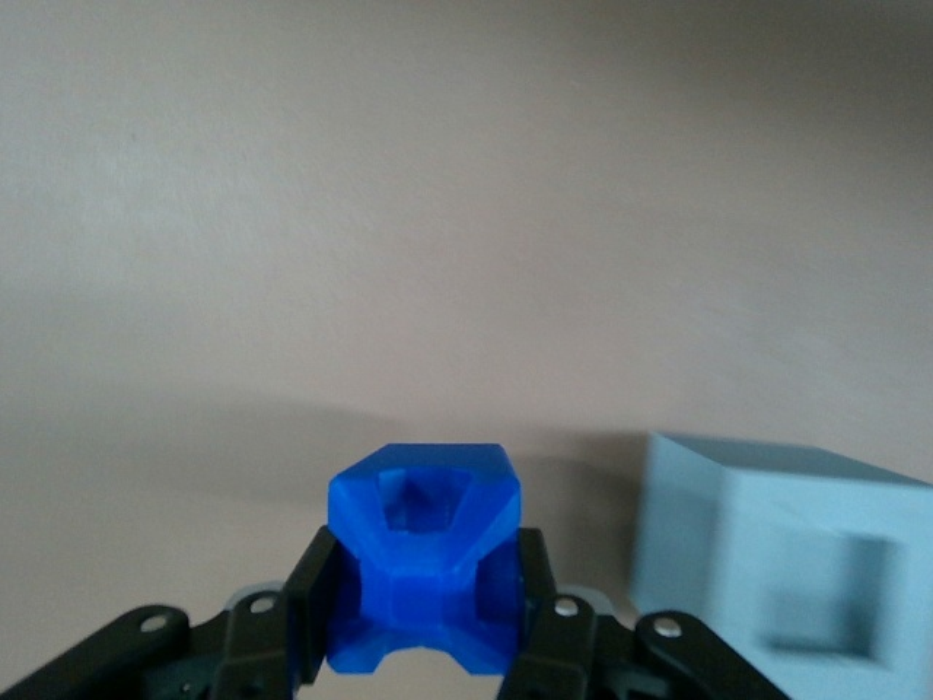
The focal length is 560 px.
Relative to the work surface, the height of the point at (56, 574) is 0 inches.
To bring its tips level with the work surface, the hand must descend 5 inches.
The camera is 11 inches above the work surface.
